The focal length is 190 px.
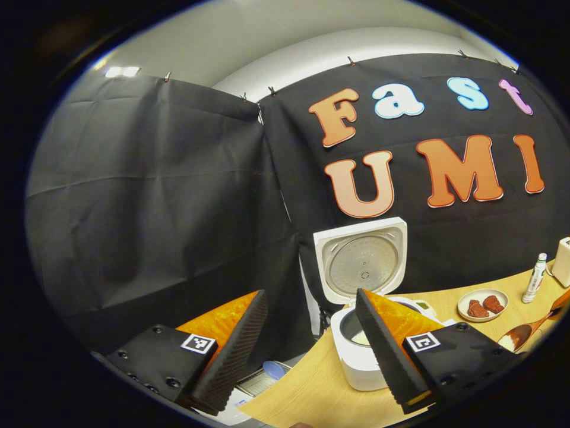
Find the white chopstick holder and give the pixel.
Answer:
(568, 261)

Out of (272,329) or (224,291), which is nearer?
(224,291)

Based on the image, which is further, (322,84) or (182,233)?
(322,84)

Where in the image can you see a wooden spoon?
(525,334)

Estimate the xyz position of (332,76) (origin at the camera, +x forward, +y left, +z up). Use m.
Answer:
(0.770, -0.229, 0.877)

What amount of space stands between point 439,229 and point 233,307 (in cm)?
78.4

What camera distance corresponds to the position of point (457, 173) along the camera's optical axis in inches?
18.88

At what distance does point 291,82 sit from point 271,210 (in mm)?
1000

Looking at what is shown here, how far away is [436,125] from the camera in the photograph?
49.7cm

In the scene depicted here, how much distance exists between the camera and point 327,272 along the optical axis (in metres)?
0.44

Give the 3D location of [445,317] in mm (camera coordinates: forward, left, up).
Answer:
(363, -516, -399)

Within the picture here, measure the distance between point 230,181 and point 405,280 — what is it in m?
0.94

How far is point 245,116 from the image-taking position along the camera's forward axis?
39.38 inches

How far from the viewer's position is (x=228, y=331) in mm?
83

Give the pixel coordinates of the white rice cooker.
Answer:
(357,362)

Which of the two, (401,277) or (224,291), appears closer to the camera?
(401,277)

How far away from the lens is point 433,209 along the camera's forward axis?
0.57m

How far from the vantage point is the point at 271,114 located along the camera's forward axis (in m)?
1.08

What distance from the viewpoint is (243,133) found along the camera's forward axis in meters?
0.96

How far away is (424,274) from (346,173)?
25.01 inches
